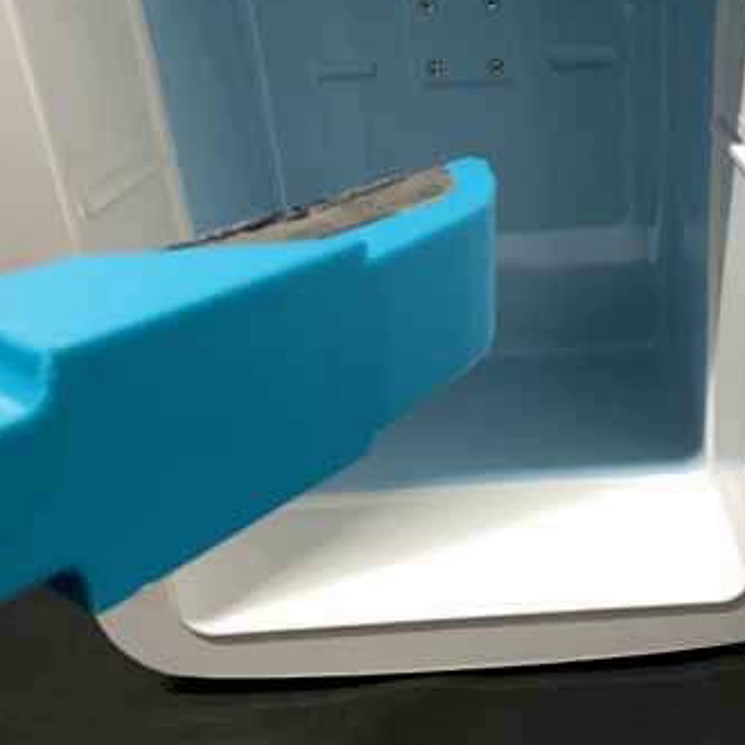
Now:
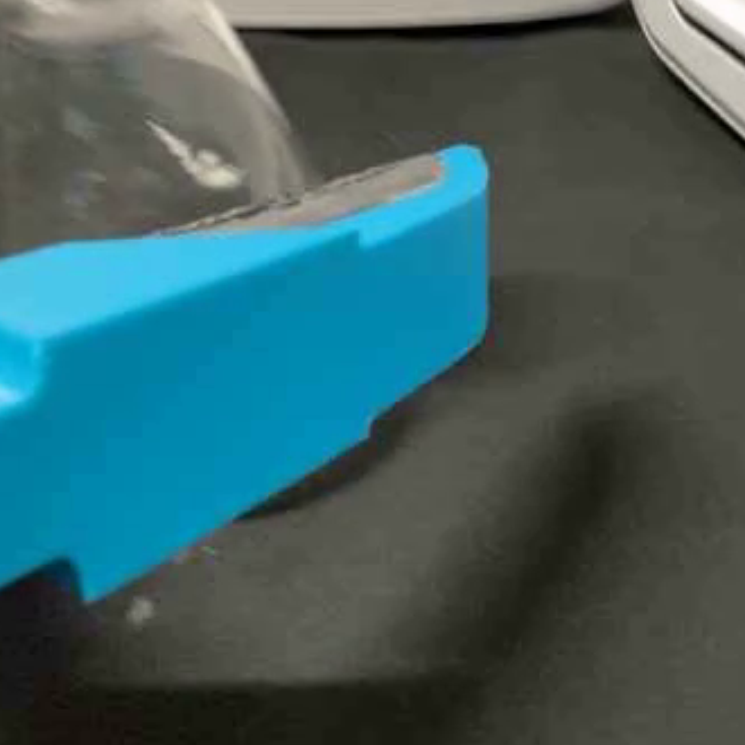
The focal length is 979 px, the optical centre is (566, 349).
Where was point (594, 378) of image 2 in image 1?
out of view
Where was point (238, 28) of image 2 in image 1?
[426, 669]
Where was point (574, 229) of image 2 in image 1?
out of view
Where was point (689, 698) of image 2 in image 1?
out of view
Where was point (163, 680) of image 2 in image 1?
out of view
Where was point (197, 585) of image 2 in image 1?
out of view
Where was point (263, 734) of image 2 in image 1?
out of view
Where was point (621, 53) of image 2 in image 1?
out of view
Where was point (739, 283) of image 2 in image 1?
out of view
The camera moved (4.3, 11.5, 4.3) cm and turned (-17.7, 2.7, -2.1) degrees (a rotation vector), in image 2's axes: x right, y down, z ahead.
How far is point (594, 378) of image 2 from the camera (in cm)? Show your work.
In image 1: out of view, so can't triangulate
Estimated depth ~ 23.9 cm
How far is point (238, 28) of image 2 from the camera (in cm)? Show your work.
In image 1: (426, 669)
Lens distortion: small
With the camera's turn undone = (426, 669) rotated by (17.7, -2.7, 2.1) degrees = (381, 351)
Disparity in y = 351 - 28 = 323 px
Pixels from centre = 351 - 349 = 2 px
Depth = (focal length * move down - pixels from centre * move ahead) / disparity = (979 * 11.5 - 2 * 4.3) / 323 = (11258.5 - 8.6) / 323 = 11249.9 / 323 = 34.8 cm
